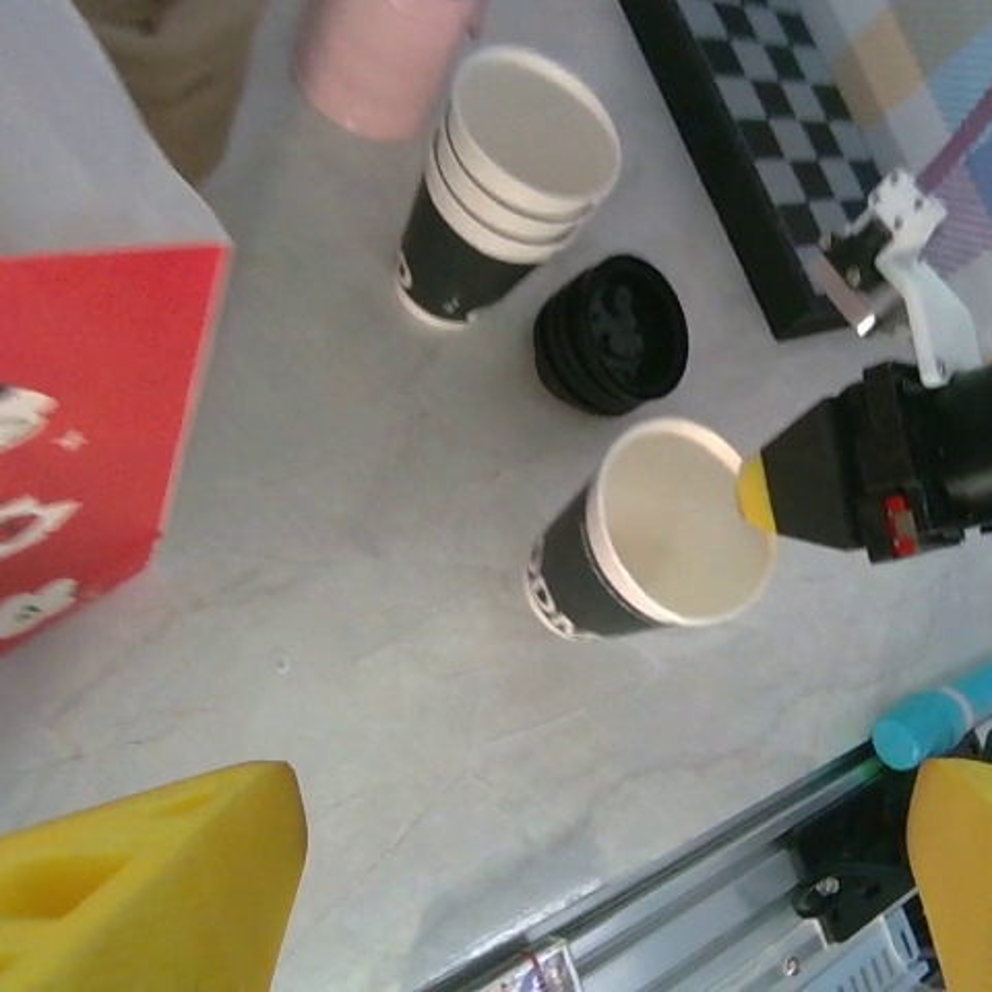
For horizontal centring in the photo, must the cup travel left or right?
Left
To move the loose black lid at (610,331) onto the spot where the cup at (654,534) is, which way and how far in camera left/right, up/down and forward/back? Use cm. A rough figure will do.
Right by 2 cm, down by 12 cm, back by 13 cm
